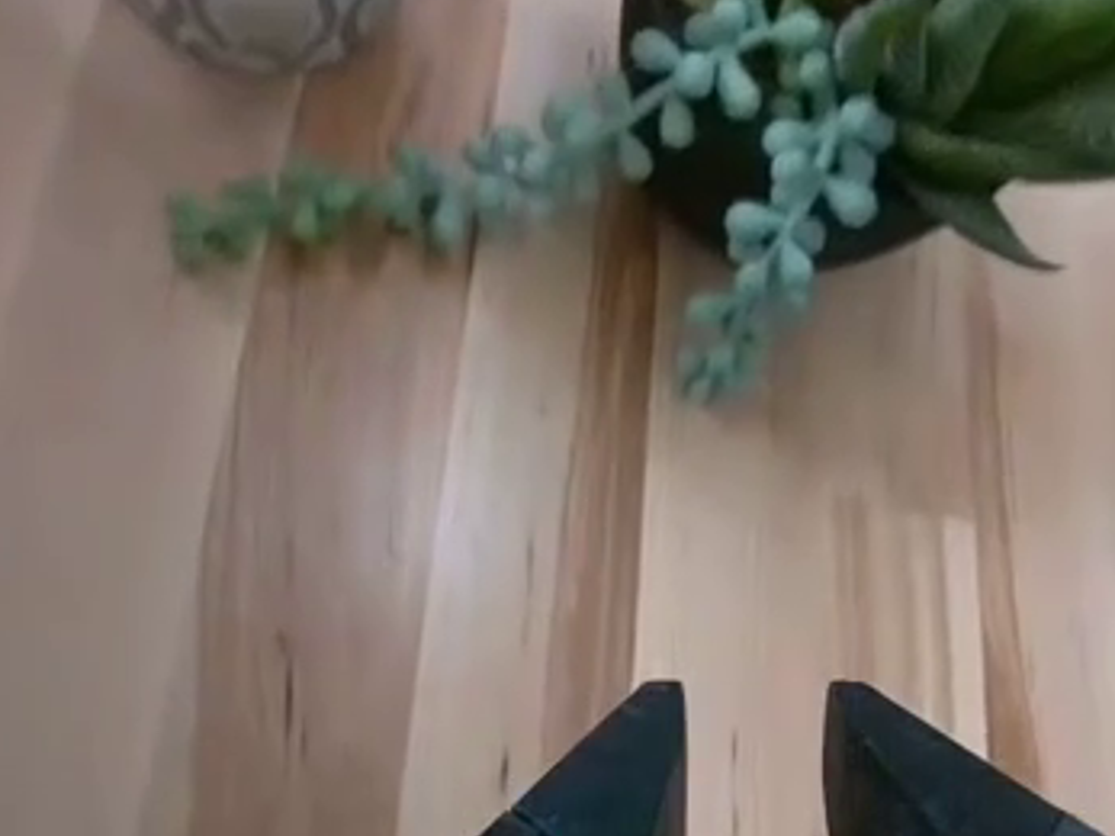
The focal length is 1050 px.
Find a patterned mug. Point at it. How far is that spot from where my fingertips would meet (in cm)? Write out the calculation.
Where the fingertips would meet: at (768, 732), depth ≈ 11.0 cm
Patterned mug: at (261, 14), depth ≈ 21.0 cm
Forward = object depth − fingertip depth = 21.0 − 11.0 = 10.0 cm
Right of the fingertips ≈ -9.4 cm
Down from the fingertips ≈ -12.8 cm
Distance = √(forward² + right² + down²) = √(10.0² + (-9.4)² + (-12.8)²) = 18.8 cm
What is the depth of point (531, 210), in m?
0.247
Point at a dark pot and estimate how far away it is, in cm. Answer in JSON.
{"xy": [711, 175], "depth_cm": 22.1}
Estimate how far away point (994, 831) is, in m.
0.072
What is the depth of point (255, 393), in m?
0.210
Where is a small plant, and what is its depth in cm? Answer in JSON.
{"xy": [1004, 72], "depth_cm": 18.5}
